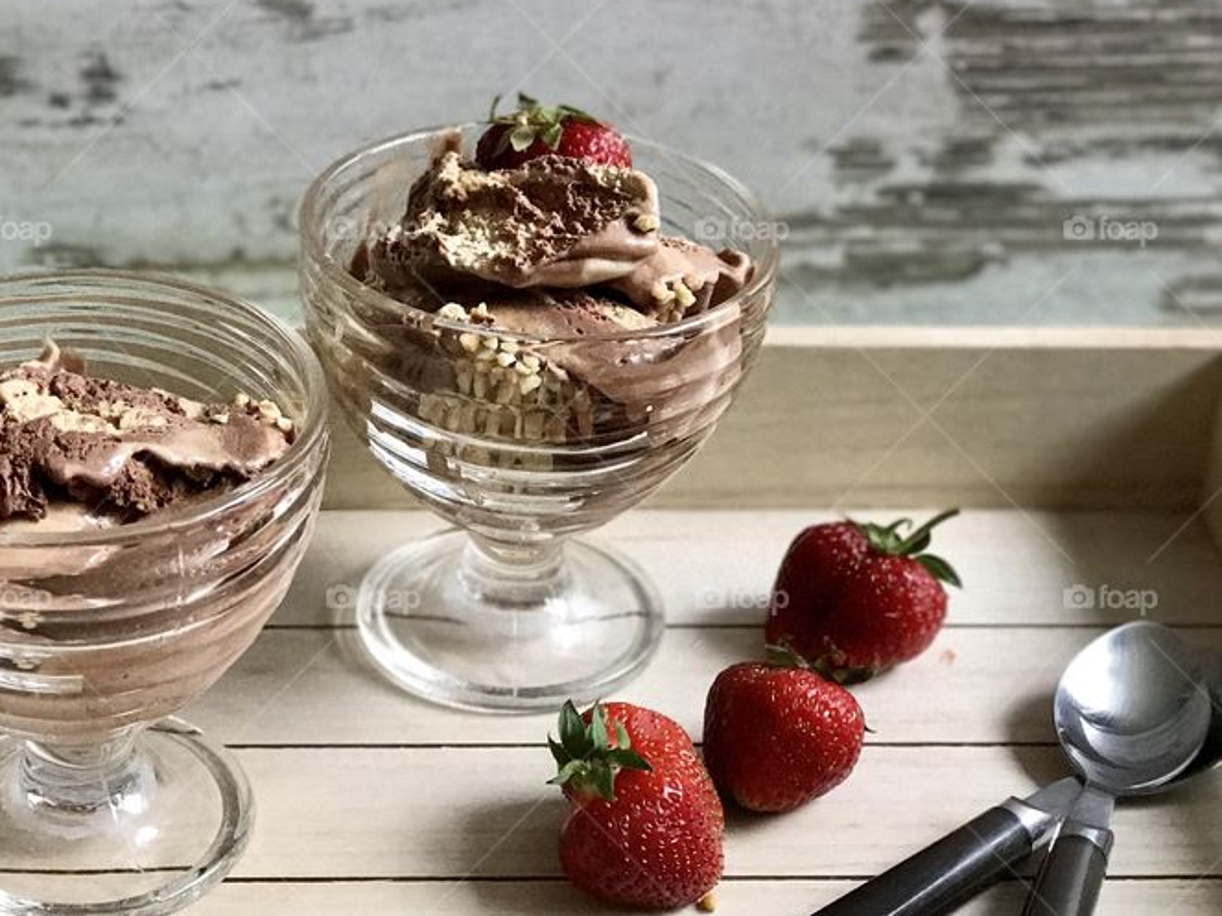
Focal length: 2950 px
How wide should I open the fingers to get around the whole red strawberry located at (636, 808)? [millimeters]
29 millimeters
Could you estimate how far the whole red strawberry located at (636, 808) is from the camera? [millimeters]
518 millimeters
